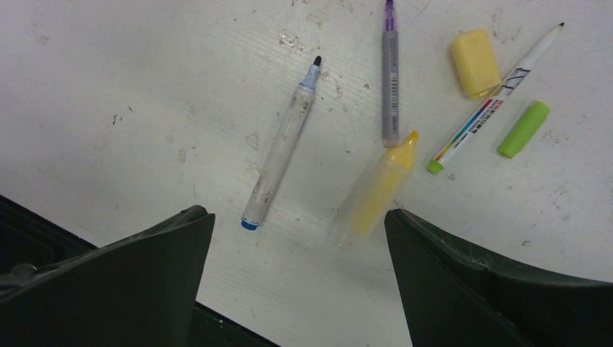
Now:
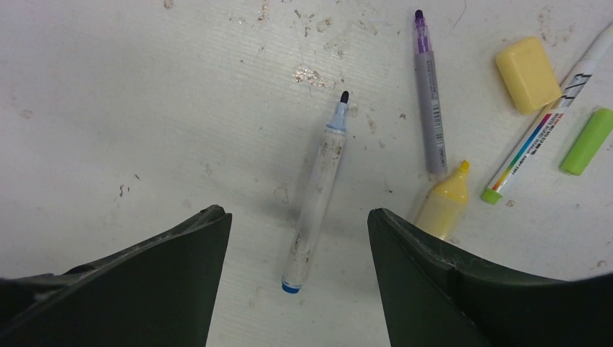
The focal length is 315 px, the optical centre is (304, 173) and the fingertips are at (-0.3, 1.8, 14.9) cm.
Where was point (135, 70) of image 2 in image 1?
[143, 15]
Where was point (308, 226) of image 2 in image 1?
[270, 169]
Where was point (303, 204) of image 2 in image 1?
[269, 150]
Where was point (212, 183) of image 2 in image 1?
[194, 123]
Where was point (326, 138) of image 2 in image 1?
[296, 93]
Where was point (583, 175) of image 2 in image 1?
[516, 159]
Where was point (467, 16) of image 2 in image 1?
[431, 7]
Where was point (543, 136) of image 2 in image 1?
[484, 119]
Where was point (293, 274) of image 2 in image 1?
[252, 211]
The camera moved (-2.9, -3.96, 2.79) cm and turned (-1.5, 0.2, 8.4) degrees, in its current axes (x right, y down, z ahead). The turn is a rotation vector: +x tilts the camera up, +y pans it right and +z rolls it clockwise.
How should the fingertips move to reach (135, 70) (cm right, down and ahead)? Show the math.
In image 1: (143, 15)
Lens distortion: small
Without the rotation = (143, 15) rotated by (1.5, -0.2, -8.4) degrees = (117, 30)
Disparity in y = 30 - 70 = -40 px
Pixels from centre = 30 - 173 = -143 px
Depth = (focal length * move down - pixels from centre * move ahead) / disparity = (315 * (-3.96) - (-143) * 2.79) / (-40) = (-1247.4 - (-398.97)) / (-40) = -848.43 / (-40) = 21.2 cm
Right of the camera = (x - centre x) * depth / focal length = (135 - 304) * 21.2 / 315 = -11.4 cm
Down from the camera = (y - centre y) * depth / focal length = (70 - 173) * 21.2 / 315 = -6.9 cm
From the fingertips = (right, down, depth) - fingertips = (-11.4, -6.9, 21.2) - (-0.3, 1.8, 14.9) = (-11.1, -8.7, 6.3) cm
Between the fingers? no
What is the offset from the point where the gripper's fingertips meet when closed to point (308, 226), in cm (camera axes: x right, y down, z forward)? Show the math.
In image 1: (270, 169)
Lens distortion: small
Without the rotation = (270, 169) rotated by (1.5, -0.2, -8.4) degrees = (268, 166)
Disparity in y = 166 - 226 = -60 px
Pixels from centre = 166 - 173 = -7 px
Depth = (focal length * move down - pixels from centre * move ahead) / disparity = (315 * (-3.96) - (-7) * 2.79) / (-60) = (-1247.4 - (-19.53)) / (-60) = -1227.87 / (-60) = 20.5 cm
Right of the camera = (x - centre x) * depth / focal length = (308 - 304) * 20.5 / 315 = 0.3 cm
Down from the camera = (y - centre y) * depth / focal length = (226 - 173) * 20.5 / 315 = 3.4 cm
From the fingertips = (right, down, depth) - fingertips = (0.3, 3.4, 20.5) - (-0.3, 1.8, 14.9) = (0.6, 1.6, 5.6) cm
Between the fingers? no
